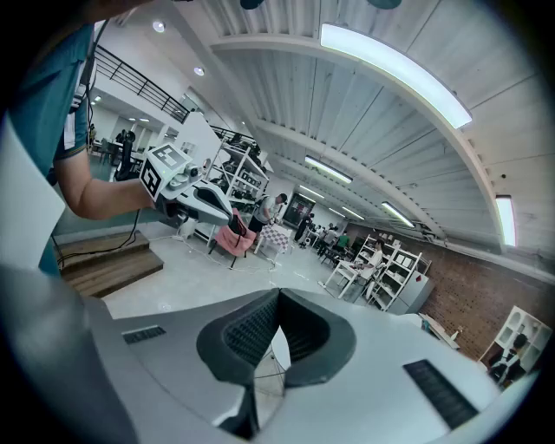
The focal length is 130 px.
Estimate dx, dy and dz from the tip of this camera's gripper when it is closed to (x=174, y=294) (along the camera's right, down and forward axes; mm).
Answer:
(-1257, 819, 1086)

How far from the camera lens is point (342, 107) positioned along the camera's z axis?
1405mm

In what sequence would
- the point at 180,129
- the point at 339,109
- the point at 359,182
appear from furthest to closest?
the point at 180,129, the point at 359,182, the point at 339,109

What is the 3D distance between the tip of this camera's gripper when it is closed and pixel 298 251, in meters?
5.290

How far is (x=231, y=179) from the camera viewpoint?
2477 mm

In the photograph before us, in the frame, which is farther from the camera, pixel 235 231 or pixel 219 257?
pixel 235 231

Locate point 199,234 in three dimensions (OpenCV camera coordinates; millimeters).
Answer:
(-1734, 273, 2523)

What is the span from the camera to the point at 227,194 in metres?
2.337

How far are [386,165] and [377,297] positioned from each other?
13.297 feet

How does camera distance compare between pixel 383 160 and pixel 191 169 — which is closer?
pixel 191 169

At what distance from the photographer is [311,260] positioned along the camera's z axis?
4.908 m

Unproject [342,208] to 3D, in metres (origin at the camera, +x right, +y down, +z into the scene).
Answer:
(2.901, -0.614, 5.673)

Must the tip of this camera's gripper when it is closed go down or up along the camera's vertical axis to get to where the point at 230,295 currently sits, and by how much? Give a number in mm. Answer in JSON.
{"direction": "down", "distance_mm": 1000}

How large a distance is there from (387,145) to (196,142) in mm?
8183

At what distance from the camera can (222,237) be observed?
2.241 meters

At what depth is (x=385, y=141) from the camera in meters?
1.536

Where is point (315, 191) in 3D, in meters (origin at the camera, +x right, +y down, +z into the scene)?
(1.555, -1.359, 5.596)

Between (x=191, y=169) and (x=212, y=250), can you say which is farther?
(x=212, y=250)

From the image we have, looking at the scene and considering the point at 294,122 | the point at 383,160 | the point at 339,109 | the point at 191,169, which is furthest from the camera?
the point at 294,122

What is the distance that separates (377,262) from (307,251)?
357.4cm

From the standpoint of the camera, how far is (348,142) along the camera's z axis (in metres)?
2.128

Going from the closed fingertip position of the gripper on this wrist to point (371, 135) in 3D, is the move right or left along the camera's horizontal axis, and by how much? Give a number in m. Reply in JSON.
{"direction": "right", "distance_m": 1.473}

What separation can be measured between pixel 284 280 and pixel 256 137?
3.809m

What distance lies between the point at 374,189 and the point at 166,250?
5.054 metres

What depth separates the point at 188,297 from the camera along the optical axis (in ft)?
4.198

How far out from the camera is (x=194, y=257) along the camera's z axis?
2000mm

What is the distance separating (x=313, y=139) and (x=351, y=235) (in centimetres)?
520.1
